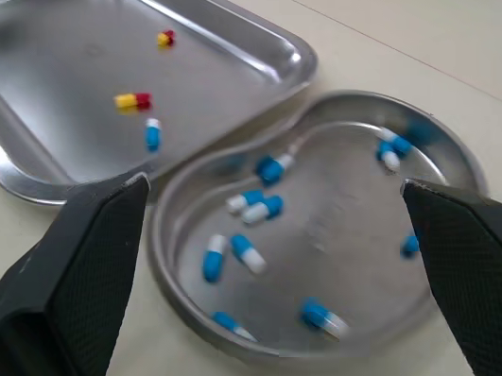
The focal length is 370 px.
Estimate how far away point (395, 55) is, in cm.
32.0
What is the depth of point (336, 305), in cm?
16.0
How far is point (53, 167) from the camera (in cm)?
20.6
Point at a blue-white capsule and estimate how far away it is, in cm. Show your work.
Position in the image: (217, 243)
Opposite edges: (209, 281), (218, 234)
Apparent size = √((218 − 209)² + (281 − 234)²) = 48 px
Physical size ≈ 2.2 cm
Distance from the camera = focal length × physical size / apparent size = 370 × 2.2 / 48 = 17.0 cm
